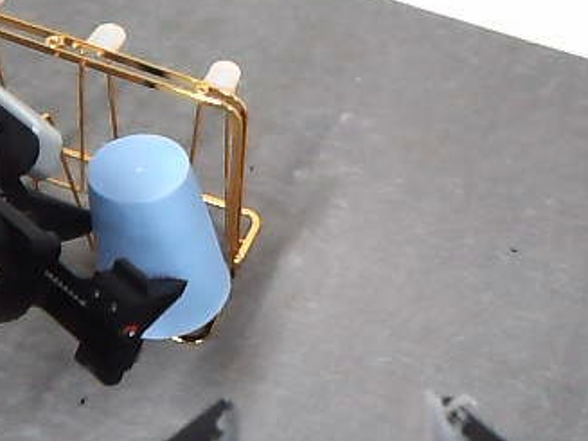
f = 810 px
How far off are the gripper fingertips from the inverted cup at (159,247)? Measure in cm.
Estimated at 33.7 cm.
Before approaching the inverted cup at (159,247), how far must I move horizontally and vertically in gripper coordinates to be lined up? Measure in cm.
It's 10.5 cm to the left and 8.4 cm down in the gripper's frame.
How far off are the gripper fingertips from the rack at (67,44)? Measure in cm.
Estimated at 39.4 cm.
